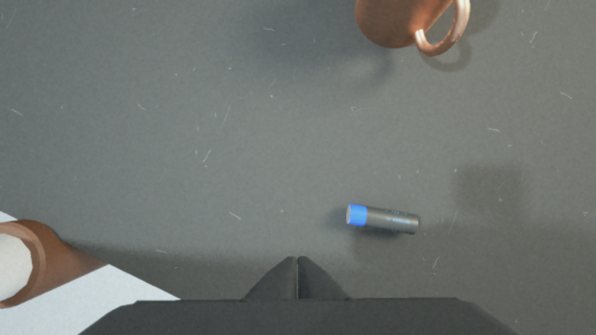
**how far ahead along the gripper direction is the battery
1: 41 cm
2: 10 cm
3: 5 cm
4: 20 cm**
2

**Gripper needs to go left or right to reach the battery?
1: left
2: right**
2

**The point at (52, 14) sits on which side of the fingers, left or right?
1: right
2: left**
2

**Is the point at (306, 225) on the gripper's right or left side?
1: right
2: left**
1

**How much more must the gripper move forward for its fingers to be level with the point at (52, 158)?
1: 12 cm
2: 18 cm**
1

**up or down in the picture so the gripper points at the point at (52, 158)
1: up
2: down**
1

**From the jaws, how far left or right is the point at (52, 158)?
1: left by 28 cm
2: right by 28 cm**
1

